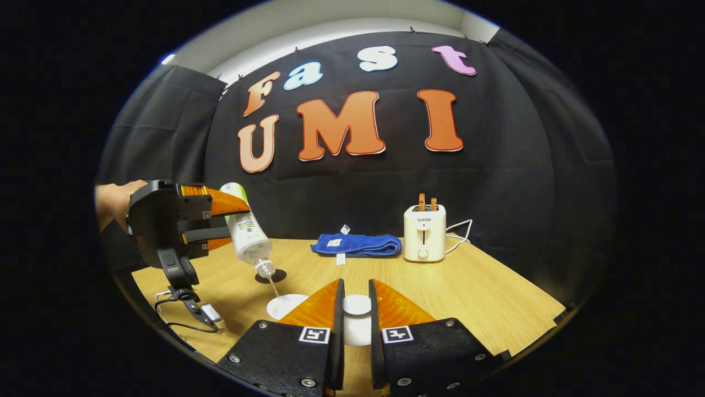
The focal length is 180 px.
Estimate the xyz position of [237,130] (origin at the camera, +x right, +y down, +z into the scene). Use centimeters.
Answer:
(-71.0, -49.5, 80.7)

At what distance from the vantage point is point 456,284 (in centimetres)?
30.4

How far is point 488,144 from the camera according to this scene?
489 mm

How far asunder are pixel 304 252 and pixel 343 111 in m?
0.665

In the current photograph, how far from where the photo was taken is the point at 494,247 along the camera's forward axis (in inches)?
21.27

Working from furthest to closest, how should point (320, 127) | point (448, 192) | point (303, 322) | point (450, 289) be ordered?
point (320, 127), point (448, 192), point (450, 289), point (303, 322)

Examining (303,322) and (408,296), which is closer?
(303,322)

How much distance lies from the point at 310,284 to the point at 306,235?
423mm

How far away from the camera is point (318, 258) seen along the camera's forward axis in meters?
0.568

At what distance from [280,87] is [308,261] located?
0.986 meters

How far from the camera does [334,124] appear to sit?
0.666m

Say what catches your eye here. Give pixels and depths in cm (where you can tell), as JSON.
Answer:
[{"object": "folded blue towel", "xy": [357, 245], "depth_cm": 59.9}, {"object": "coaster", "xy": [280, 277], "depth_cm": 42.0}, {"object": "table", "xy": [468, 292], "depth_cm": 25.8}, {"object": "white toaster", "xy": [423, 234], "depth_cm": 44.2}, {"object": "bottle", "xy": [248, 234], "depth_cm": 21.2}, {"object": "cable", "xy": [193, 327]}]

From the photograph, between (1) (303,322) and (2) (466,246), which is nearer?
(1) (303,322)

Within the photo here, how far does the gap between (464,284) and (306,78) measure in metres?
1.121

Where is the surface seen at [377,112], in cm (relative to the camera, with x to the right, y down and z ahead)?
(9.0, -40.7, 60.9)

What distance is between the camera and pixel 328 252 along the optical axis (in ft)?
1.940

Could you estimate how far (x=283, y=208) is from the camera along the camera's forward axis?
0.790 meters

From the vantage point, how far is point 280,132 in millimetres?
732
